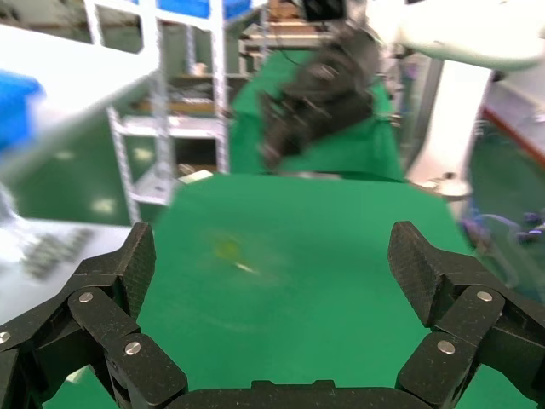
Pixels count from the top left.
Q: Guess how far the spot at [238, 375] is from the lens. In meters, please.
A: Roughly 0.434 meters from the viewpoint.
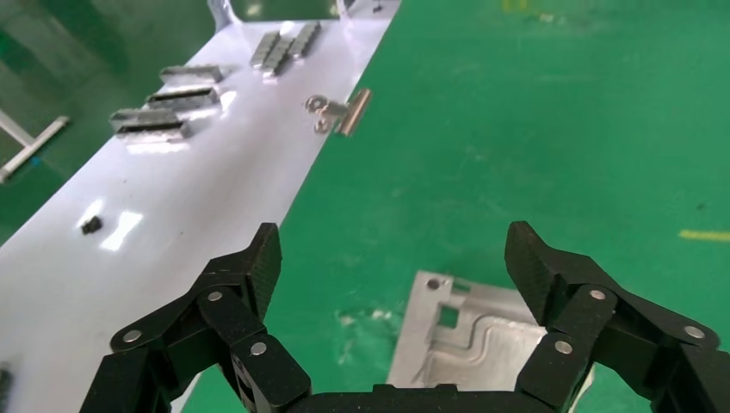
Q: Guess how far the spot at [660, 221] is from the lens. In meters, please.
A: Roughly 0.246 meters from the viewpoint.
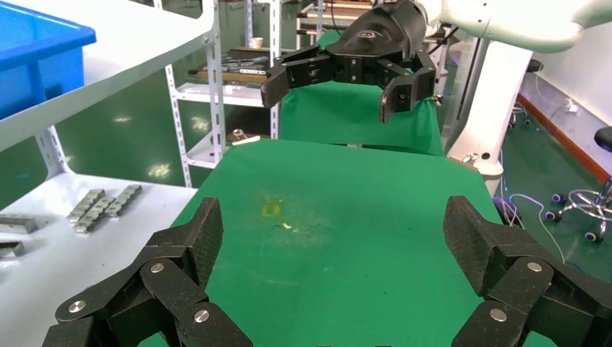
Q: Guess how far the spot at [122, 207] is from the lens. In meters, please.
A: Roughly 0.757 meters from the viewpoint.
